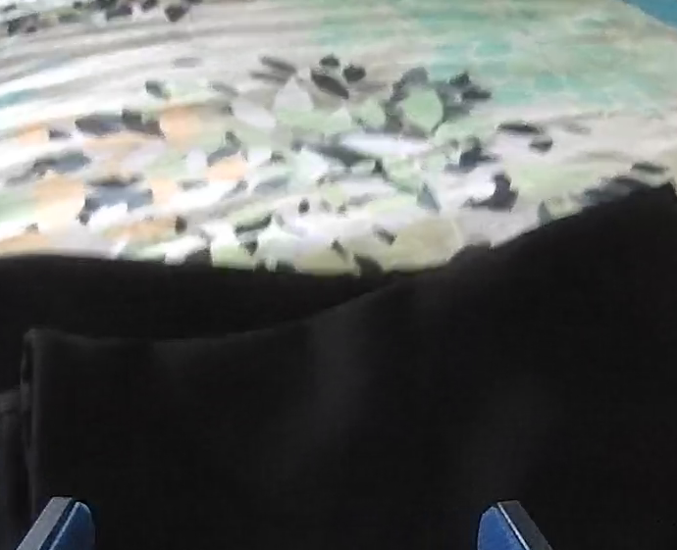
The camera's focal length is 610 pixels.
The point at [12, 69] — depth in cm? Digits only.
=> 40.7
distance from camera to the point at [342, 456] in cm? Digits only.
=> 18.9
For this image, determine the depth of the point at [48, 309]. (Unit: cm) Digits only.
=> 19.6
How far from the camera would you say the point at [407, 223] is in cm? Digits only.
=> 28.8
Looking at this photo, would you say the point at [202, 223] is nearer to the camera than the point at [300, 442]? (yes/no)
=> no
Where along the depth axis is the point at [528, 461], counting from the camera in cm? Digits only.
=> 19.4
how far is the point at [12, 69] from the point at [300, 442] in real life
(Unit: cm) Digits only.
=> 39.2
